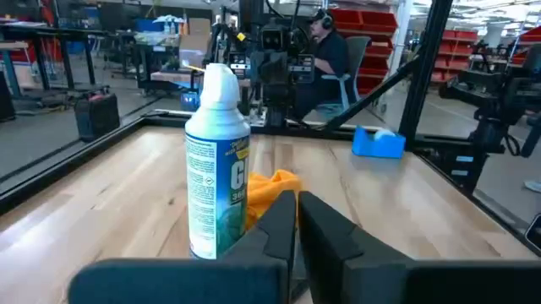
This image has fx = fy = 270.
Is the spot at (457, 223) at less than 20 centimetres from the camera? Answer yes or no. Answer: no
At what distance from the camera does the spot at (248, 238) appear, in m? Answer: Approximately 0.066 metres.
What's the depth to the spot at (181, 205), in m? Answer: The depth is 0.422 metres.
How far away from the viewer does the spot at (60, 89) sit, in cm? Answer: Close to 396.4 centimetres.
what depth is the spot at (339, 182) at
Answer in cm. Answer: About 53.8 centimetres from the camera.
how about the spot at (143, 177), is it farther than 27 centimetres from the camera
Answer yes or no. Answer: yes
